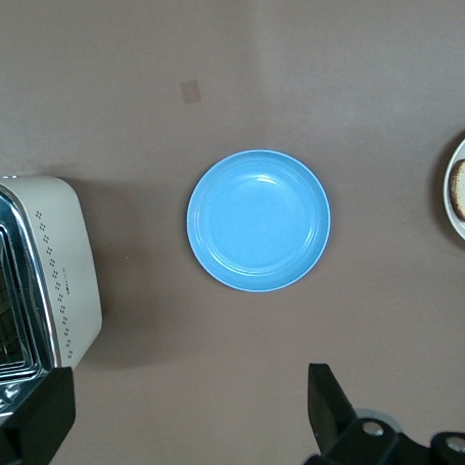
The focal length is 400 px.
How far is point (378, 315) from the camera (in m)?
0.594
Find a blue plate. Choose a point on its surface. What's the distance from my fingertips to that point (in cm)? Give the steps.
Where the fingertips would meet: at (194, 373), depth: about 16.4 cm
Blue plate: at (258, 219), depth: about 56.2 cm
Forward = object depth - fingertip depth = 56.2 - 16.4 = 39.8 cm
Right of the fingertips: about 6.6 cm
Down from the fingertips: about -6.9 cm
Straight-line distance = sqrt(forward^2 + right^2 + down^2) = sqrt(39.8^2 + 6.6^2 + (-6.9)^2) = 40.9 cm
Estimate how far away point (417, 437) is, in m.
0.624
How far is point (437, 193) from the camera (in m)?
0.570
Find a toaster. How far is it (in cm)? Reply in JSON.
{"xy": [9, 232], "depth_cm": 38.3}
